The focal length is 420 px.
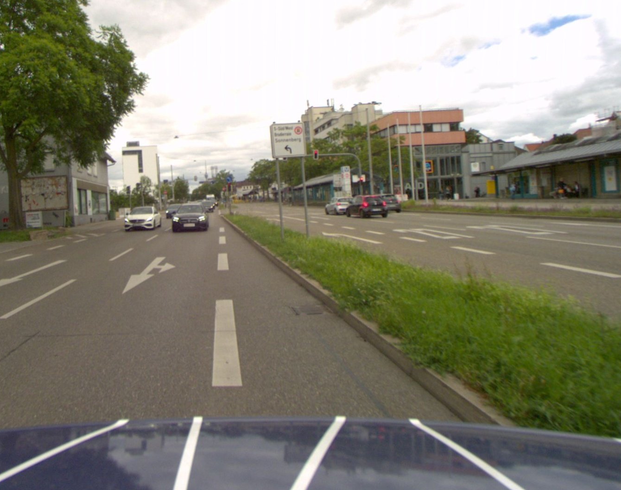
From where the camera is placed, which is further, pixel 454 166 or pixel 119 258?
pixel 454 166

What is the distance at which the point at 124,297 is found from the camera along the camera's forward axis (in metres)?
7.17

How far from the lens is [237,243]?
14.2 metres

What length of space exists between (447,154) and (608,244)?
6899 centimetres

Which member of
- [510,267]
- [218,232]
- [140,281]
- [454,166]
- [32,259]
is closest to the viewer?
[140,281]

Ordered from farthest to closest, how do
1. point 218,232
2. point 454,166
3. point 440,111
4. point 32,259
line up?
1. point 440,111
2. point 454,166
3. point 218,232
4. point 32,259

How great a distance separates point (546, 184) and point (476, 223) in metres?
26.2

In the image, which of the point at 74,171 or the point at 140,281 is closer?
the point at 140,281

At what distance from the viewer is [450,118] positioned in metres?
83.1

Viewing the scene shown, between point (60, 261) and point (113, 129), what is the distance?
544 inches

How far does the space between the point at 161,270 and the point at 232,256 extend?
6.47 feet

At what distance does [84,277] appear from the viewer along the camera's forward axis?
357 inches

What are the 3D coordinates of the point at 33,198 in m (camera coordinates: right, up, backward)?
(-20.92, 3.34, -27.63)

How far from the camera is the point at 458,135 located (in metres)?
83.8

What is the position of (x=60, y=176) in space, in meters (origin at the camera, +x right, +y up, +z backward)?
(-18.82, 5.03, -27.94)

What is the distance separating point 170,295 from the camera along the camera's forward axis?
7352mm

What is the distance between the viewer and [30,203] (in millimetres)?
27624

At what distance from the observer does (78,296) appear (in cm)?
713

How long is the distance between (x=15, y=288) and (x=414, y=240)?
433 inches

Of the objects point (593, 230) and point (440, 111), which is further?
point (440, 111)

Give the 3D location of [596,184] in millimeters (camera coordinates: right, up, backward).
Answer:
(19911, 4740, -37487)

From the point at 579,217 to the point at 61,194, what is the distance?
30.4 meters

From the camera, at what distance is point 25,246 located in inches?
624
